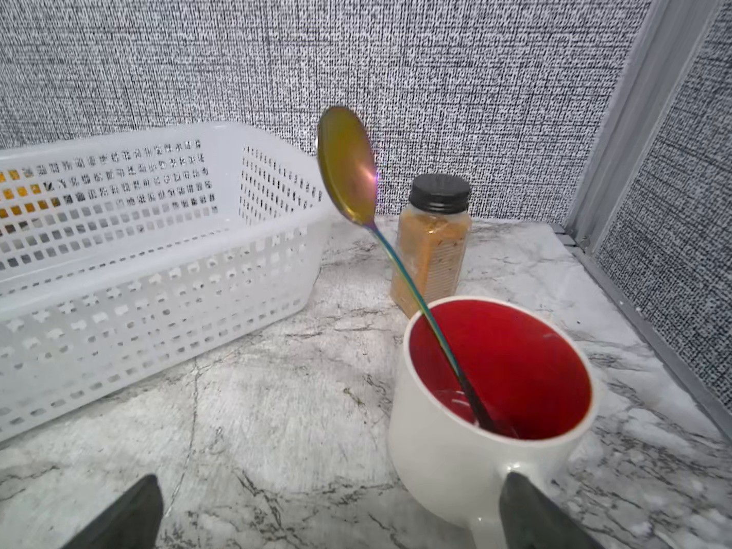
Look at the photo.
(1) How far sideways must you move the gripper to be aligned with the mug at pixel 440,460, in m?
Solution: Right 0.047 m.
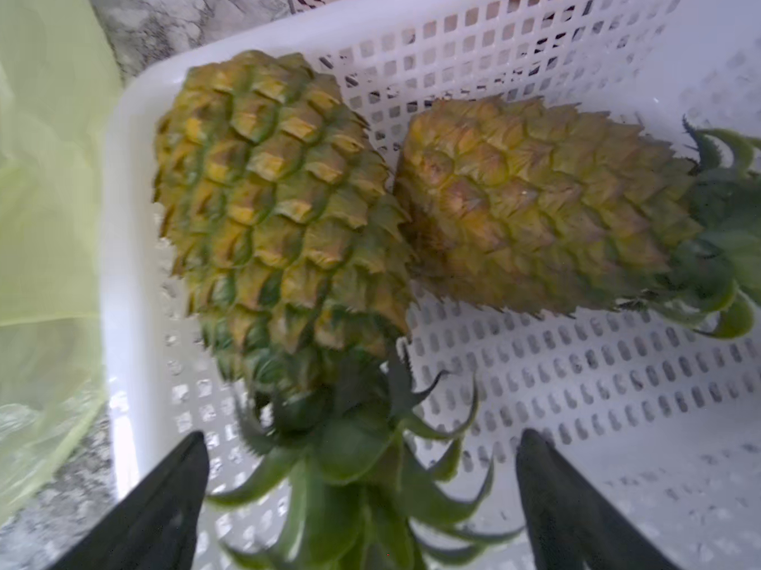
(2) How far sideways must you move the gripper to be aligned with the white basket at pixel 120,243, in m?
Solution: Left 0.102 m.
